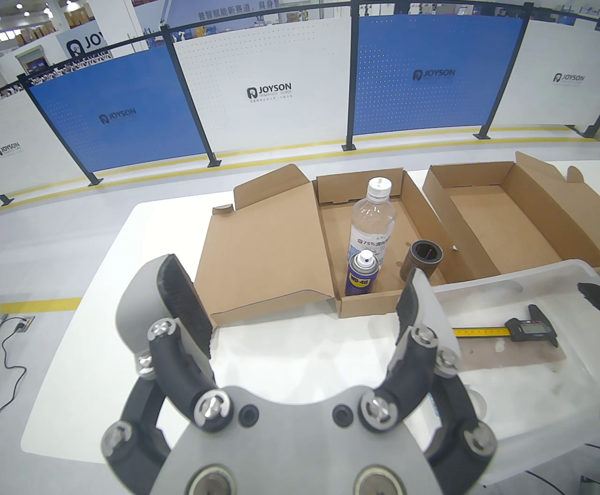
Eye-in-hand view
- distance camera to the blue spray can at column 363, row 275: 0.32 m.
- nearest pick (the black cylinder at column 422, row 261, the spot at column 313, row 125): The black cylinder at column 422, row 261.
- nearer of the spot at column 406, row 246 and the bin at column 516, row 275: The bin at column 516, row 275.
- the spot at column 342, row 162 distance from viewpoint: 2.20 m.
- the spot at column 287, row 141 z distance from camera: 2.40 m.
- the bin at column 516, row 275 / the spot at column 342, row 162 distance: 2.14 m.
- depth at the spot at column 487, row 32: 1.64 m.
